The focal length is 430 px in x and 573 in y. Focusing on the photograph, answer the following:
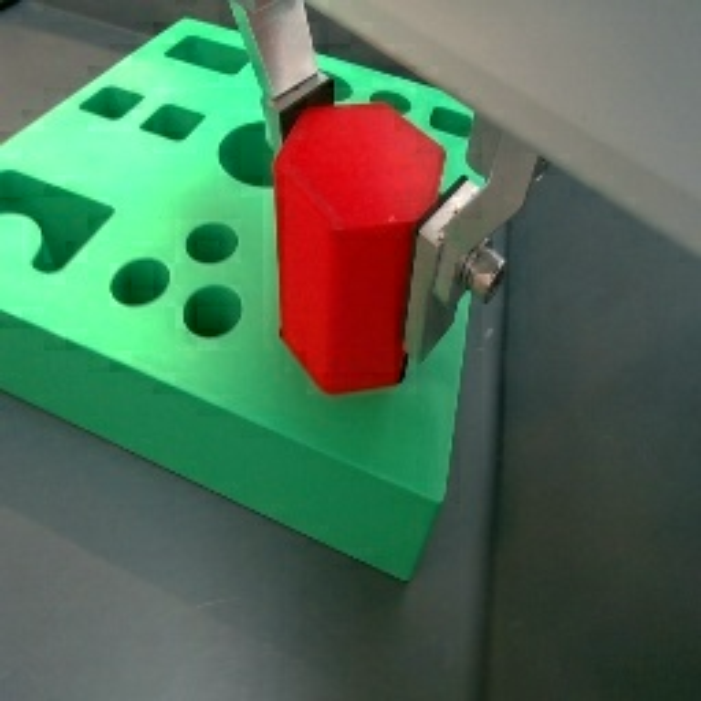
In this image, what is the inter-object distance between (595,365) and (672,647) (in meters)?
0.089

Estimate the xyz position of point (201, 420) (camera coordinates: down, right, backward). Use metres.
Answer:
(0.018, -0.049, -0.148)

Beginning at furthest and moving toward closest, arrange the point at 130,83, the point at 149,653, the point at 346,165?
the point at 130,83 → the point at 149,653 → the point at 346,165

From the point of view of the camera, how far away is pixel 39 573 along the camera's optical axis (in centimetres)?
15.8

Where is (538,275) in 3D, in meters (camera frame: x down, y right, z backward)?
(-0.032, 0.112, -0.243)

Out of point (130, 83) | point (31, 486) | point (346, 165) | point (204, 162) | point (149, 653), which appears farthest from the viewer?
point (130, 83)

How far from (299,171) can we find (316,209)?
12 millimetres

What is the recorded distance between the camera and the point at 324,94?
0.137 m

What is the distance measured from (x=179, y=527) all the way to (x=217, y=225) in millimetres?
98

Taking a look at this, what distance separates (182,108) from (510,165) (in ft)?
0.685

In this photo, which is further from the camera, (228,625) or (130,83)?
(130,83)

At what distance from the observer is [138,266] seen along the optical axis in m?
0.178

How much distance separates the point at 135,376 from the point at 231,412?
39 millimetres

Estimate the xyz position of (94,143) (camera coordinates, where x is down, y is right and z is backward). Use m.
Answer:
(-0.079, -0.125, -0.214)

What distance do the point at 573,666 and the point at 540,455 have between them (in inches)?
2.53

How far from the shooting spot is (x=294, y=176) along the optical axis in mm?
118

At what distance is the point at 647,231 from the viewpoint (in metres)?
0.200

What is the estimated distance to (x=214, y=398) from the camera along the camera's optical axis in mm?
142

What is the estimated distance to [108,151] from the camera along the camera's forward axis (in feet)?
0.694

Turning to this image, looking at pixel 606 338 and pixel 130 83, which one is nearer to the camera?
pixel 606 338

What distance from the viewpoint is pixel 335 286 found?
11.9 centimetres

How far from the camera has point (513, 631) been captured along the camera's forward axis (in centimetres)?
14.9

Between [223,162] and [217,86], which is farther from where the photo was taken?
[217,86]
